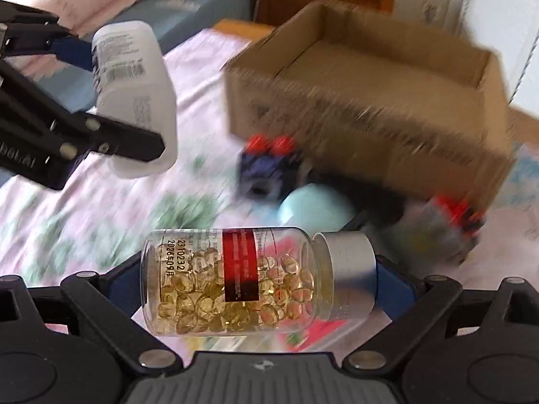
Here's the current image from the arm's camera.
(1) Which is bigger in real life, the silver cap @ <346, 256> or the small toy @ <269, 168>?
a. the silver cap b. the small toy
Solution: b. the small toy
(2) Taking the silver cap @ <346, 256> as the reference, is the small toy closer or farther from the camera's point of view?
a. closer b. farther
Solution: b. farther
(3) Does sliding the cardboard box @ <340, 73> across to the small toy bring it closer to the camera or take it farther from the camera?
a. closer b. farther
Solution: a. closer
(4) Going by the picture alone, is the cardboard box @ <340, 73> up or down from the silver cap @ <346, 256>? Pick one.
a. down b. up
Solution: b. up
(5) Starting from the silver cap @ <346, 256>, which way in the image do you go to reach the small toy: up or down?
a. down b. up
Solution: b. up
